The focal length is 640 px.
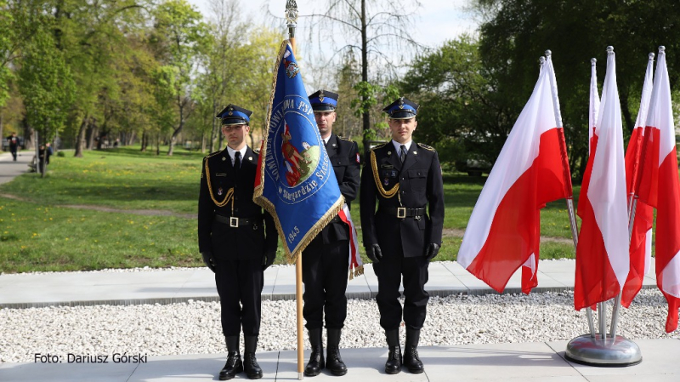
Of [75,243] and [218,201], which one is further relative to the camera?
[75,243]

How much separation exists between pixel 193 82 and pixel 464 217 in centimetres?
4319

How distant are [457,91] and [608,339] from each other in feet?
91.4

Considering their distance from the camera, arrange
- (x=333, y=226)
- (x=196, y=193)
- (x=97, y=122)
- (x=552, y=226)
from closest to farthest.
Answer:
(x=333, y=226) < (x=552, y=226) < (x=196, y=193) < (x=97, y=122)

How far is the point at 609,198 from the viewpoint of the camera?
4.92 meters

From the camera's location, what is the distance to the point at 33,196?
2044cm

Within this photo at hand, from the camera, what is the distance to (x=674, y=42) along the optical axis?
17125 millimetres

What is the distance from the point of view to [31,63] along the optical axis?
25.1 m

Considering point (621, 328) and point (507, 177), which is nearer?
point (507, 177)

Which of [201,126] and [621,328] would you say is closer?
[621,328]

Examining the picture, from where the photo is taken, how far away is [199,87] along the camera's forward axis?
54.0 meters

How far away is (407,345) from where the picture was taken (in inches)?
200

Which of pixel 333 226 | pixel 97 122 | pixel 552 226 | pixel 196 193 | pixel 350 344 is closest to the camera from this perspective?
pixel 333 226

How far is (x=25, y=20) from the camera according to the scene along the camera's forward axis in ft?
84.5

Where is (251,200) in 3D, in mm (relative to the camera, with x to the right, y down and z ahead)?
(-706, 74, 5055)

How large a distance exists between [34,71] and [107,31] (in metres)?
10.9

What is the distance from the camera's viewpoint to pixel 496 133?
3009 centimetres

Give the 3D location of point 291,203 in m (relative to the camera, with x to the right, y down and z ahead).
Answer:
(-0.37, 0.10, 4.92)

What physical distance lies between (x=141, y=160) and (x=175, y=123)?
19736 millimetres

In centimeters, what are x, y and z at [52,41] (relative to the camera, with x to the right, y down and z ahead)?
(-1165, -606, 2575)

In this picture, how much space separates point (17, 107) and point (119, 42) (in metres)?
23.1

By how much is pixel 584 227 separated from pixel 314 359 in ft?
7.85

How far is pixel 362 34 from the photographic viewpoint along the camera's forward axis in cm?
1803
